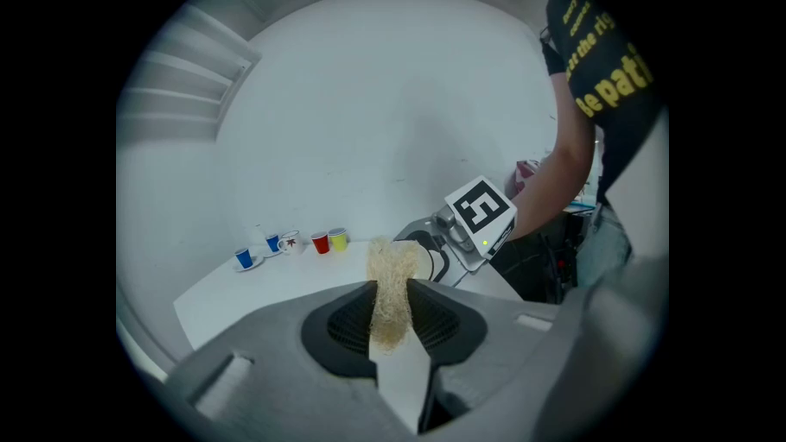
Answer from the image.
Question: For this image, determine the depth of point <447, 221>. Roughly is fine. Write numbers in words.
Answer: Sixteen centimetres.

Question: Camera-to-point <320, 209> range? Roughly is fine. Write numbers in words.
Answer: Fifty-five centimetres.

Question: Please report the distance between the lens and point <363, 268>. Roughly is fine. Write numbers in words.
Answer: Forty centimetres.

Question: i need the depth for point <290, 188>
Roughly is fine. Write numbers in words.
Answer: Fifty-two centimetres.

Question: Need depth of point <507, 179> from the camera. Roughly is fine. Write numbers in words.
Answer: Forty-eight centimetres.

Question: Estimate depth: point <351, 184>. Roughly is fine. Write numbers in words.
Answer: Fifty-one centimetres.

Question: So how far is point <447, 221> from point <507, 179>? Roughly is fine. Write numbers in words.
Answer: Sixty centimetres.

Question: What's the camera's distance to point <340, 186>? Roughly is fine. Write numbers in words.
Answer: Fifty-two centimetres.

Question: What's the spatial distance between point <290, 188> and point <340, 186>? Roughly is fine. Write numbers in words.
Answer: Twenty-six centimetres.

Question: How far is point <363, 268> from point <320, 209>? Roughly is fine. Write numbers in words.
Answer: Thirty-four centimetres.

